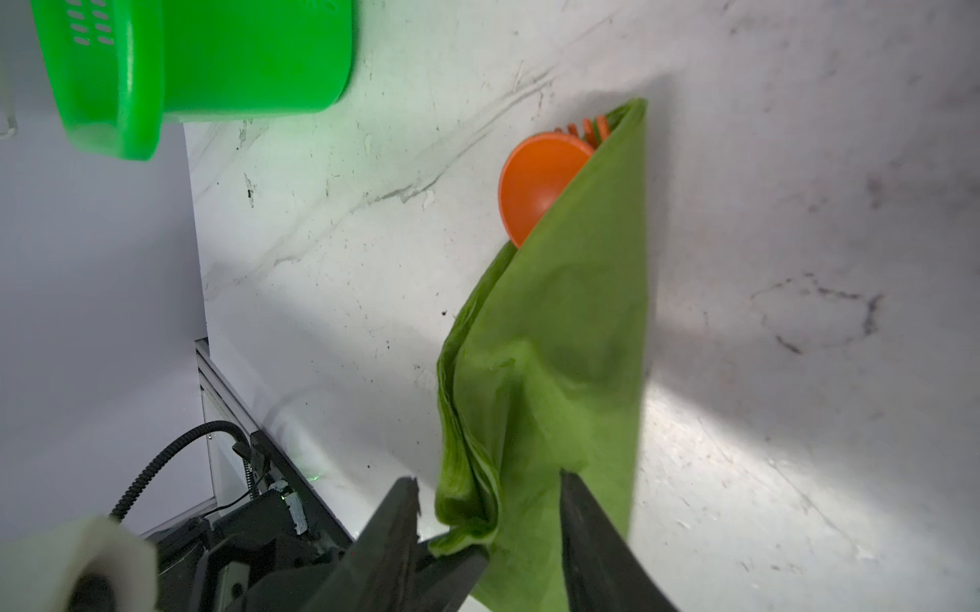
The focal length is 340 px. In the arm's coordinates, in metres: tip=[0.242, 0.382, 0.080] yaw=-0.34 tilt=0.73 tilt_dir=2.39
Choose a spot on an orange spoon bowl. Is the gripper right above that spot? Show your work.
Orange spoon bowl: pixel (535, 185)
Spot straight below the gripper: (552, 425)
Gap right in the picture ≈ -0.012 m
Gap up in the picture ≈ 0.081 m
Picture right, in the arm's axes = (cos(yaw), sin(yaw)) = (cos(-0.34), sin(-0.34)) = (0.943, -0.333)
Picture up, in the arm's axes = (-sin(yaw), cos(yaw)) = (0.333, 0.943)
Move = gap right * picture right + gap up * picture up = -0.012 * (0.943, -0.333) + 0.081 * (0.333, 0.943) = (0.016, 0.080) m
Goal = tip + move = (0.242, 0.382) + (0.016, 0.080) = (0.258, 0.462) m
Length of the move = sqrt(0.016^2 + 0.080^2) = 0.082 m
Lined up (within 0.02 m)? 0.082 >= 0.02, so no
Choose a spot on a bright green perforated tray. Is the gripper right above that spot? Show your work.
Bright green perforated tray: pixel (202, 57)
Spot straight below the gripper: (552, 425)
Gap right in the picture ≈ -0.127 m
Gap up in the picture ≈ 0.129 m
Picture right, in the arm's axes = (cos(yaw), sin(yaw)) = (cos(-0.34), sin(-0.34)) = (0.943, -0.333)
Picture up, in the arm's axes = (-sin(yaw), cos(yaw)) = (0.333, 0.943)
Move = gap right * picture right + gap up * picture up = -0.127 * (0.943, -0.333) + 0.129 * (0.333, 0.943) = (-0.077, 0.164) m
Goal = tip + move = (0.242, 0.382) + (-0.077, 0.164) = (0.165, 0.546) m
Length of the move = sqrt((-0.077)^2 + 0.164^2) = 0.181 m
Lined up (within 0.02 m)? 0.181 >= 0.02, so no
